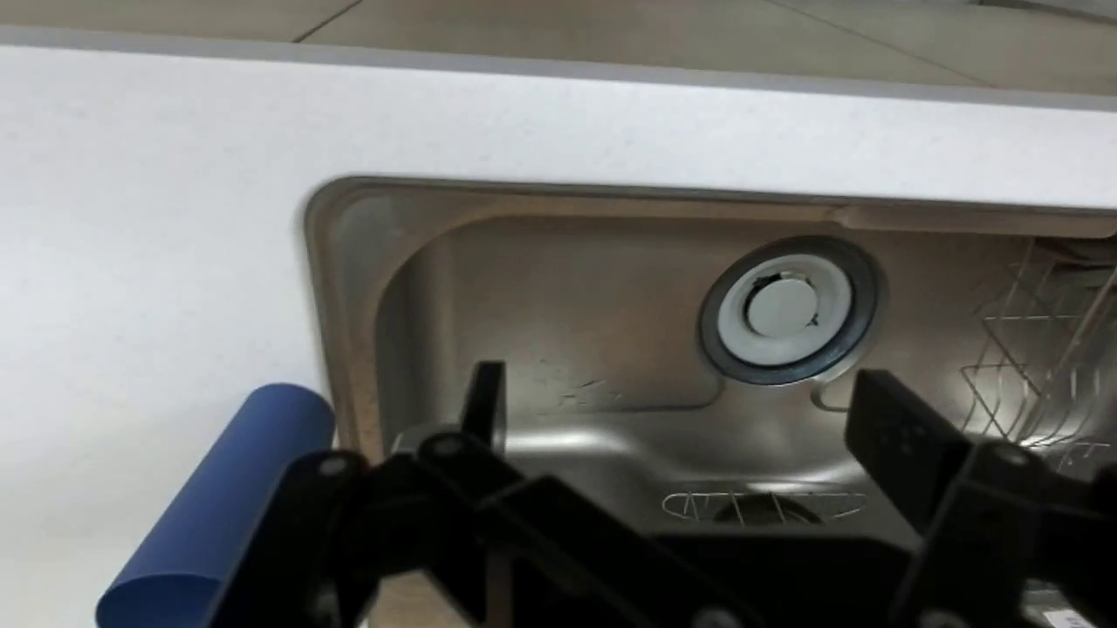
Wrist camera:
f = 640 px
Q1. Say the depth of the drain at column 789, row 308. Answer in centimeters.
A1. 69.6 cm

Q2. the drain at column 789, row 308 how wide
Answer in centimeters.
A2. 19.5 cm

